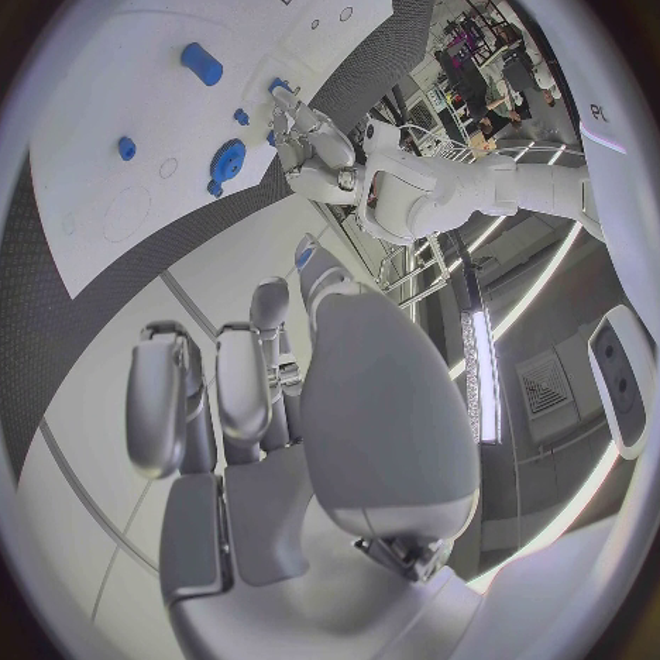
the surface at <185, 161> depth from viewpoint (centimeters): 15
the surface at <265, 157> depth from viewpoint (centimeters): 31
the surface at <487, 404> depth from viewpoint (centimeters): 45
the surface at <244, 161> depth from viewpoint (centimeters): 27
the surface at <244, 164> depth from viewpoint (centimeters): 27
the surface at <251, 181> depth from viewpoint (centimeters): 35
